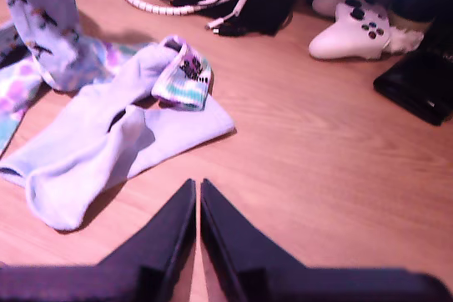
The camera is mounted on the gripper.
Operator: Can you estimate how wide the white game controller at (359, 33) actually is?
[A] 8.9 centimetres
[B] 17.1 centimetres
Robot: A
